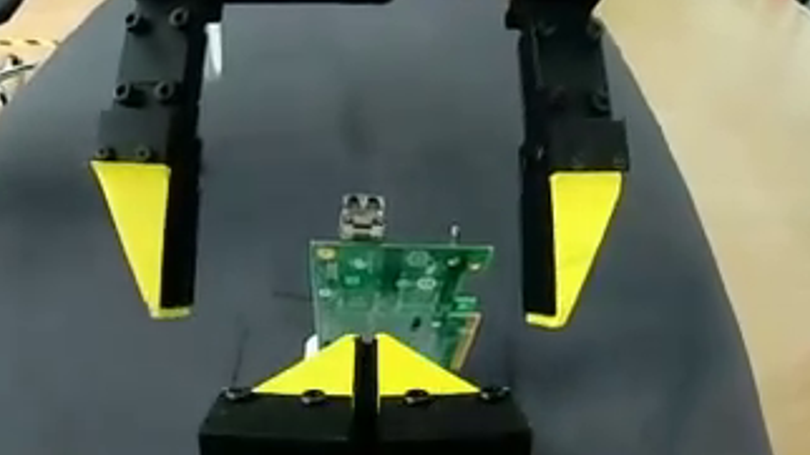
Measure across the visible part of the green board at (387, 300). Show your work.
Physical size ≈ 6.5 cm
Edge pixels: (313, 294), (476, 309)
Apparent size = √((476 - 313)² + (309 - 294)²) = 164 px
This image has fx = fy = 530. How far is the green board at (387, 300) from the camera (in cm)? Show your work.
Distance = focal length · physical size / apparent size = 530 · 6.5 / 164 = 21.0 cm
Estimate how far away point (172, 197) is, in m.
0.117
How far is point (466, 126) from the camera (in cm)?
46.8
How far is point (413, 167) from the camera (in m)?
0.427
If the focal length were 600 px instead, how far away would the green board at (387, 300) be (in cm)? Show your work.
Distance = focal length · physical size / apparent size = 600 · 6.5 / 164 = 23.8 cm
